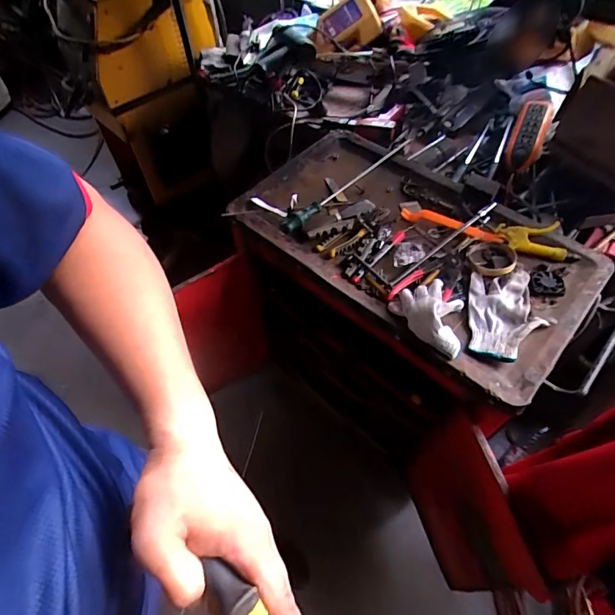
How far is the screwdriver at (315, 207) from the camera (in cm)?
88.0
